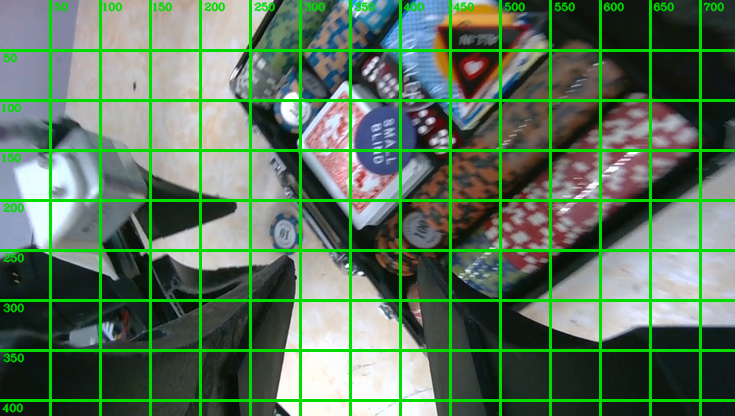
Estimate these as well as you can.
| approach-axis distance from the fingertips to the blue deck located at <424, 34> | 159 mm |
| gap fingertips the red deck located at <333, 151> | 153 mm |
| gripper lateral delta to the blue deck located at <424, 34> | 41 mm to the right |
